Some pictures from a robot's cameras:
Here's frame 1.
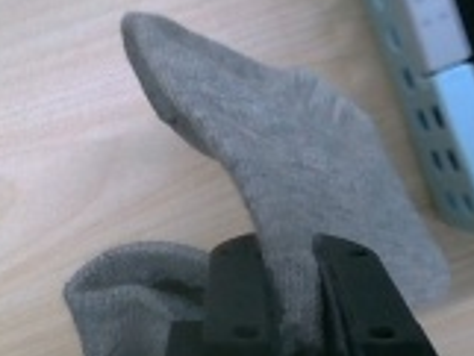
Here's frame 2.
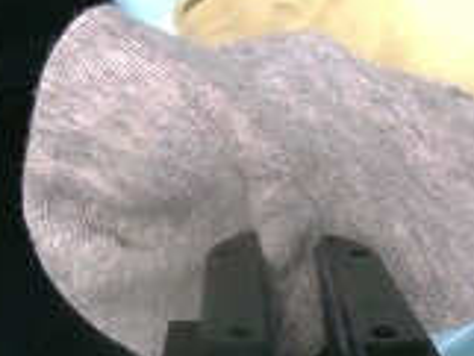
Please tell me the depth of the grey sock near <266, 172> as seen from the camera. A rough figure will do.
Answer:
Around 102 mm
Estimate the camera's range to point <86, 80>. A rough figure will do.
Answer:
Around 107 mm
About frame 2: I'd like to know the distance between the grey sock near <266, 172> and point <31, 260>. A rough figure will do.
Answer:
Around 106 mm
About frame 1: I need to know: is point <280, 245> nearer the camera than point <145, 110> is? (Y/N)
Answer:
Y
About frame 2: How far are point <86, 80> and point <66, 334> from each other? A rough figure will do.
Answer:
Around 106 mm
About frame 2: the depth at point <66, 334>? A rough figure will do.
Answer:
Around 188 mm
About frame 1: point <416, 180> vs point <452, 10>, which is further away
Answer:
Point <416, 180>
